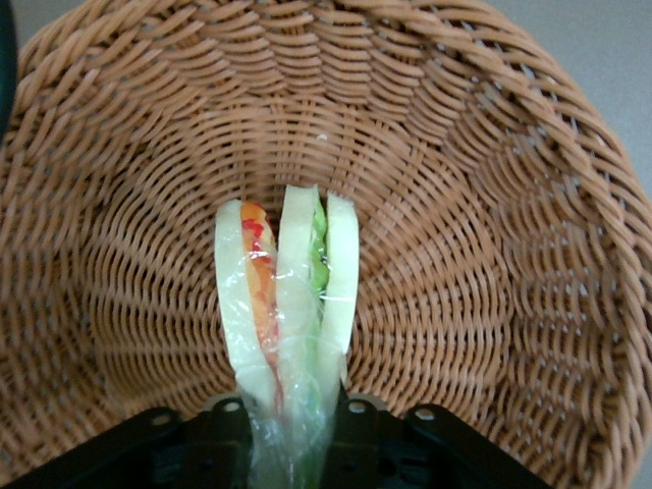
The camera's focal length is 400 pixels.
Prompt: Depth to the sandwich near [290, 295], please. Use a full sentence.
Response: The image puts the sandwich near [290, 295] at a depth of 143 millimeters.

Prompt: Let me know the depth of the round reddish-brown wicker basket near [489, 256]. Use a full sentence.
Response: The camera is separated from the round reddish-brown wicker basket near [489, 256] by 181 millimeters.

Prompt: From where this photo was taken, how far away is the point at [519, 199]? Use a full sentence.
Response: The camera sees the point at [519, 199] at a depth of 160 millimeters.

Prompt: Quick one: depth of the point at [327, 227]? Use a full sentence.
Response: The range from the camera to the point at [327, 227] is 159 millimeters.

